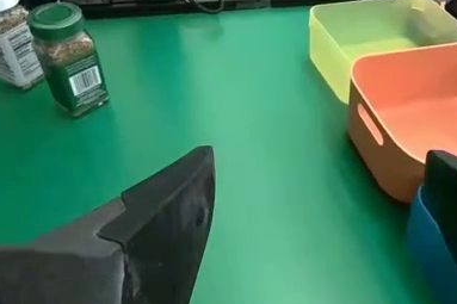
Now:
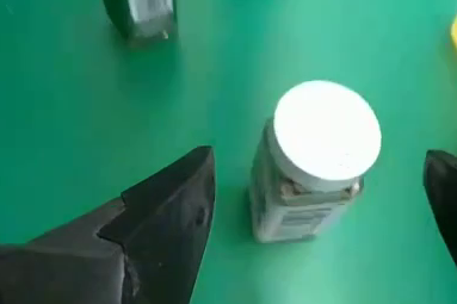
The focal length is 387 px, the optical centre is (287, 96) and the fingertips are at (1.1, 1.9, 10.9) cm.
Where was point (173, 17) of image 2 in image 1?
[103, 87]
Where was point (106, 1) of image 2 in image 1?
[51, 85]
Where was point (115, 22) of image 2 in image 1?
[60, 100]
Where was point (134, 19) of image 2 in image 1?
[74, 93]
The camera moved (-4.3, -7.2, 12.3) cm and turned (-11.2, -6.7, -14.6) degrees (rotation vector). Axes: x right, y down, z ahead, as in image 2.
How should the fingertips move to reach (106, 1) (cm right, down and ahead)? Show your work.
In image 1: (51, 85)
Lens distortion: small
Without the rotation = (51, 85) rotated by (11.2, 6.7, 14.6) degrees = (121, -41)
Disparity in y = -41 - 1 = -42 px
Pixels from centre = -41 - 96 = -137 px
Depth = (focal length × move down - pixels from centre × move ahead) / disparity = (387 × (-7.2) - (-137) × 12.3) / (-42) = (-2786.4 - (-1685.1)) / (-42) = -1101.3 / (-42) = 26.2 cm
Right of the camera ≈ -12.4 cm
Down from the camera ≈ -6.5 cm
Offset = (right, down, depth) - fingertips = (-12.4, -6.5, 26.2) - (1.1, 1.9, 10.9) = (-13.5, -8.4, 15.3) cm
Would the fingertips close on that exact spot? no
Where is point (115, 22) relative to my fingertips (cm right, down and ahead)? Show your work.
In image 1: (60, 100)
Lens distortion: small
Without the rotation = (60, 100) rotated by (11.2, 6.7, 14.6) degrees = (126, -24)
Disparity in y = -24 - 22 = -46 px
Pixels from centre = -24 - 96 = -120 px
Depth = (focal length × move down - pixels from centre × move ahead) / disparity = (387 × (-7.2) - (-120) × 12.3) / (-46) = (-2786.4 - (-1476)) / (-46) = -1310.4 / (-46) = 28.5 cm
Right of the camera ≈ -12.8 cm
Down from the camera ≈ -5.6 cm
Offset = (right, down, depth) - fingertips = (-12.8, -5.6, 28.5) - (1.1, 1.9, 10.9) = (-13.9, -7.5, 17.6) cm
Would the fingertips close on that exact spot? no
